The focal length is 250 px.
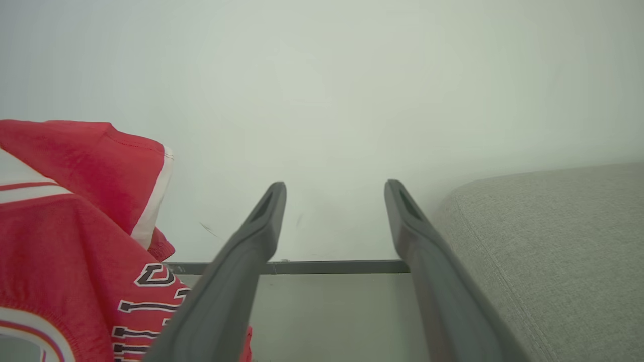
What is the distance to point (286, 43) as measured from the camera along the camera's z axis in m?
0.394

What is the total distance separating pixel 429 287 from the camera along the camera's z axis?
0.063 m

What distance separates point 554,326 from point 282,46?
1.539 feet

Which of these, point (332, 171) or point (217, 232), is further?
point (217, 232)

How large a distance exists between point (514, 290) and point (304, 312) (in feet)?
1.502

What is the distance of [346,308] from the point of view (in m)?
0.568

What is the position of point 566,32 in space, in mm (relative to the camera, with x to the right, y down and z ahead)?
(343, -207, 332)

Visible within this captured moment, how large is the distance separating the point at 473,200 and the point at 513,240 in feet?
0.293

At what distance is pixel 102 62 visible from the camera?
1.467ft

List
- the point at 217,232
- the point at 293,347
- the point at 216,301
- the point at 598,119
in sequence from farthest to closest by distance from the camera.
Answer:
the point at 217,232 → the point at 293,347 → the point at 598,119 → the point at 216,301

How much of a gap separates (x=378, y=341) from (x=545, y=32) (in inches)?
23.51

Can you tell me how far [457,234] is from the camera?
0.338 metres

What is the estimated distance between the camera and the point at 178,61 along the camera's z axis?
1.413 ft

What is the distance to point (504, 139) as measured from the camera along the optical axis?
1.405 feet

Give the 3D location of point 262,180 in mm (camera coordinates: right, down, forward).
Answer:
(-132, 4, 538)

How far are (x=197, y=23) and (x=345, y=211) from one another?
44.3 centimetres

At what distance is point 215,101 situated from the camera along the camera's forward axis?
0.462 m

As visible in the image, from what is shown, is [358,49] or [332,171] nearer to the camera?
[358,49]

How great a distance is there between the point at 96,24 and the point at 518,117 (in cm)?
73.9

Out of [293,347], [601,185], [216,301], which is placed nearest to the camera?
[216,301]

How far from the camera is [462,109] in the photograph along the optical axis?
0.413 m

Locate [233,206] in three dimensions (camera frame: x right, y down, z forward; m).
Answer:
(-0.213, 0.066, 0.587)

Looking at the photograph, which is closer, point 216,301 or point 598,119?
point 216,301
